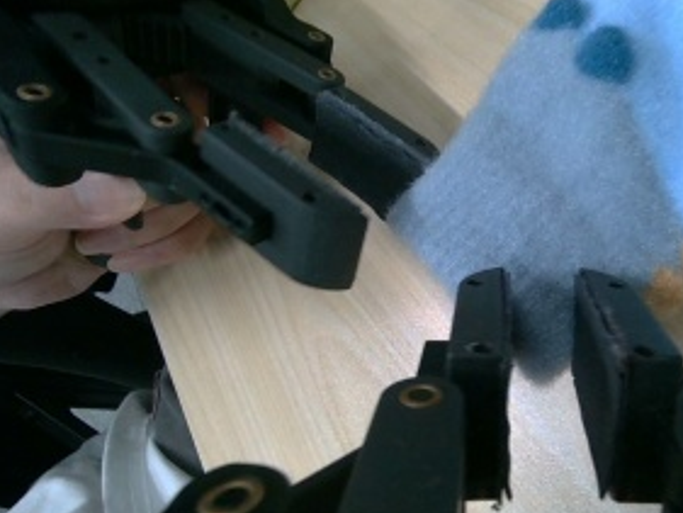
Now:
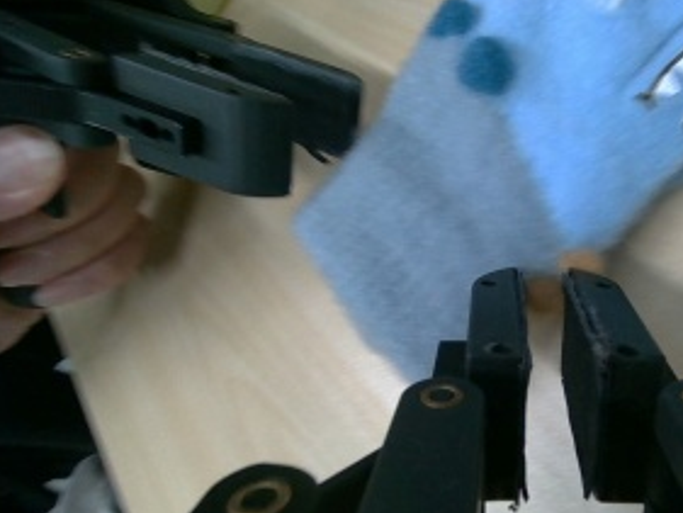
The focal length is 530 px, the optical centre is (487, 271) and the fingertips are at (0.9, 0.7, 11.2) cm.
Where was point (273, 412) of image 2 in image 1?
[367, 375]
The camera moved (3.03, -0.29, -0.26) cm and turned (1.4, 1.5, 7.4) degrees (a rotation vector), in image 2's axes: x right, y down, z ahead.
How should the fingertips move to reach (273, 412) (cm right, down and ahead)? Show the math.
Match in image 1: (367, 375)
Lens distortion: small
With the camera's turn undone = (367, 375) rotated by (-1.4, -1.5, -7.4) degrees = (367, 405)
Parallax in x = 367 - 273 = 94 px
Pixels from centre = 367 - 487 = -120 px
Depth = (focal length · move right - pixels from centre · move ahead) / parallax = (530 · 3.03 - (-120) · (-0.26)) / 94 = (1605.9 - 31.2) / 94 = 1574.7 / 94 = 16.8 cm
Right of the camera = (x - centre x) · depth / focal length = (273 - 487) · 16.8 / 530 = -6.8 cm
Down from the camera = (y - centre y) · depth / focal length = (412 - 271) · 16.8 / 530 = 4.5 cm
Offset = (right, down, depth) - fingertips = (-6.8, 4.5, 16.8) - (0.9, 0.7, 11.2) = (-7.7, 3.8, 5.6) cm
Between the fingers? no
